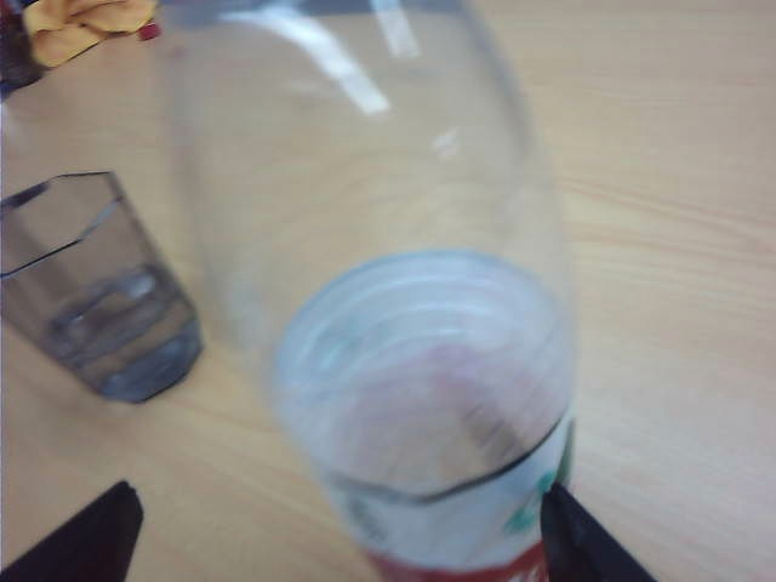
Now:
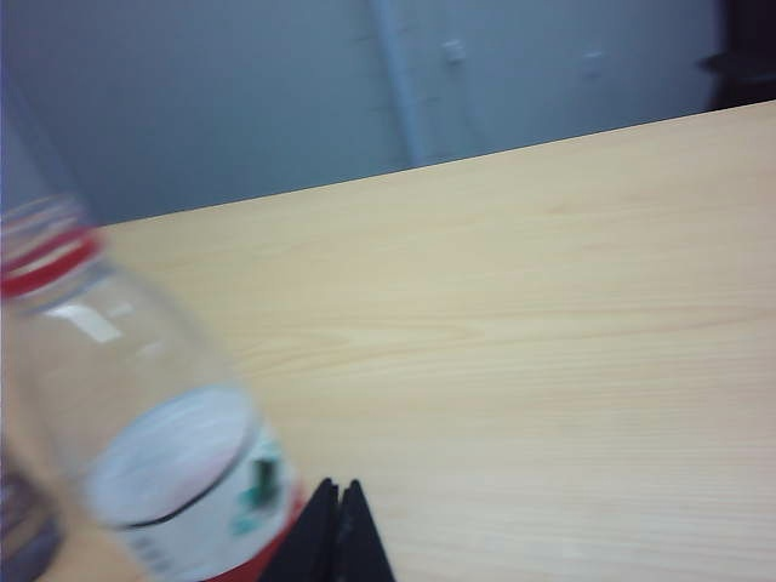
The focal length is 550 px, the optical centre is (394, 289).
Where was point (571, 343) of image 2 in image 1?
out of view
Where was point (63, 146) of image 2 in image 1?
out of view
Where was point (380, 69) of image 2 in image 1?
out of view
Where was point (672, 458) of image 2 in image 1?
out of view
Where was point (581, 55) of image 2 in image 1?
out of view
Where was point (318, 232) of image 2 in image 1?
[523, 56]
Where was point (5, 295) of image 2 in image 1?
out of view
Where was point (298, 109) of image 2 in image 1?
out of view
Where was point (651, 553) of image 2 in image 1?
out of view
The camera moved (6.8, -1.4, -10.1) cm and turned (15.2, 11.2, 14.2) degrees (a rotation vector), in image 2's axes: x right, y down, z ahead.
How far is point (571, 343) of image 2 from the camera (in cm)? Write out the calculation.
Match in image 1: out of view, so can't triangulate
Depth ~ 38.3 cm
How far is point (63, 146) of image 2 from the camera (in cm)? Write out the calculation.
Match in image 1: out of view, so can't triangulate
Depth ~ 230.5 cm
